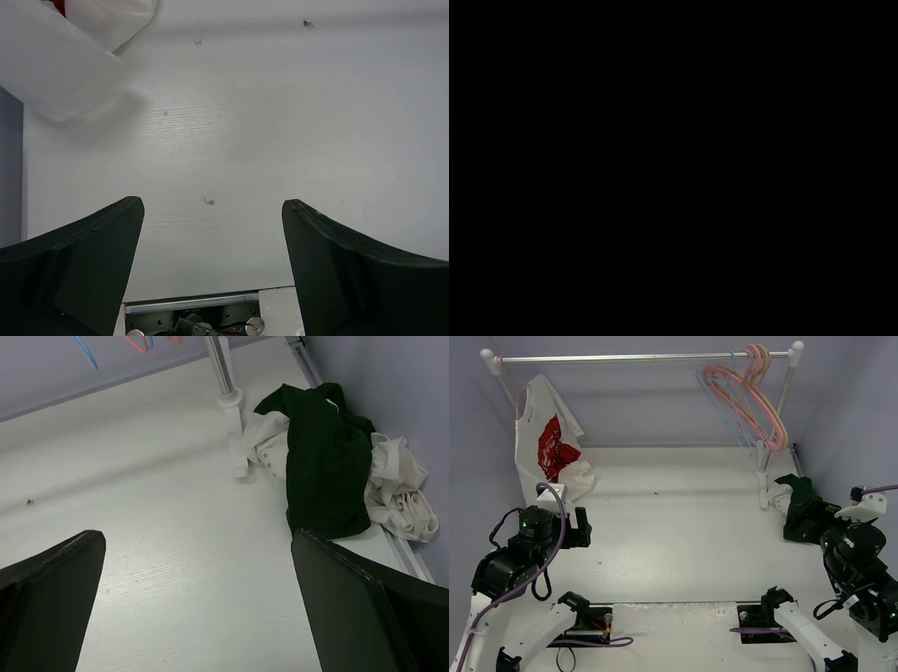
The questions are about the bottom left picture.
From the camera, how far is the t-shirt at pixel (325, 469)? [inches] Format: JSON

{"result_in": 18.7}

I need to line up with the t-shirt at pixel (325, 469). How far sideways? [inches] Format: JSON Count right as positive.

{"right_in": 7.2}

